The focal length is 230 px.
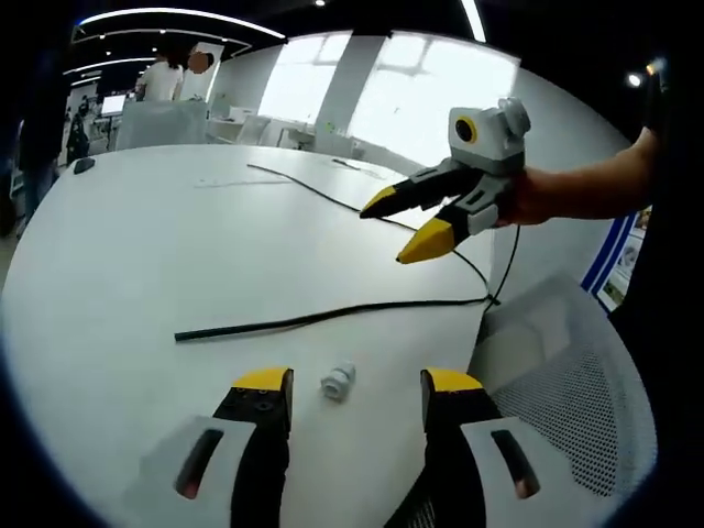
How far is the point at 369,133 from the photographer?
278.2cm

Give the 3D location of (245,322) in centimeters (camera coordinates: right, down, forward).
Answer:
(-10.3, 5.2, 19.7)

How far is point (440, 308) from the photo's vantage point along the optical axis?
33.6 cm

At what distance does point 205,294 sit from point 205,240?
0.11m

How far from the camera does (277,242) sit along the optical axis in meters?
0.33

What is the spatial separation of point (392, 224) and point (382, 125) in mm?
2696

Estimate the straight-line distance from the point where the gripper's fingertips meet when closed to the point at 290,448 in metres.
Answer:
0.08

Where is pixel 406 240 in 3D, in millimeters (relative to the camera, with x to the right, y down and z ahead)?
(117, -62, 531)

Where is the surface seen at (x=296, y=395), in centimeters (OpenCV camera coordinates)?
(-4.7, 10.0, 15.8)

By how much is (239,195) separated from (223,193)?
0.115 feet

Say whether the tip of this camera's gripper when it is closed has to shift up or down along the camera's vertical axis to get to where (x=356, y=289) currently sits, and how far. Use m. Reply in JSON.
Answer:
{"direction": "up", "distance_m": 0.029}

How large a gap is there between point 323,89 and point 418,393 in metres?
4.03

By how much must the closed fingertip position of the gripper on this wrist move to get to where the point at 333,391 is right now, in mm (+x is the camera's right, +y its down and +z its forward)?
(-21, 40, 51)

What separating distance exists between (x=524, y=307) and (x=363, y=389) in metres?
0.29

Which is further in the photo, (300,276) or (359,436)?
(300,276)

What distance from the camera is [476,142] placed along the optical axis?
17.7 centimetres

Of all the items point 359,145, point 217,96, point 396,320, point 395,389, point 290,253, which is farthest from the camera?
point 217,96

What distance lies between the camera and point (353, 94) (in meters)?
2.65

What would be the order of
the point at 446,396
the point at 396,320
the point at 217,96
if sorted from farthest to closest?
the point at 217,96 > the point at 396,320 > the point at 446,396

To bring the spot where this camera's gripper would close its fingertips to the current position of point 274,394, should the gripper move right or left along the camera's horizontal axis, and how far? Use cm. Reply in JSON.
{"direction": "left", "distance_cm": 3.7}

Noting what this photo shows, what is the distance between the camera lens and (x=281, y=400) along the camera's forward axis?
3.06 inches

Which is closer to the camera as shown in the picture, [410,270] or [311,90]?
[410,270]

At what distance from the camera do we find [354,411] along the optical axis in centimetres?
16.2

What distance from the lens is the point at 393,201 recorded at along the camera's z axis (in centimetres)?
22.2

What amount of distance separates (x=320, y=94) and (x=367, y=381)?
4024 mm

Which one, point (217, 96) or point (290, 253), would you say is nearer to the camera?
point (290, 253)

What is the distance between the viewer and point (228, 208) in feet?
1.20
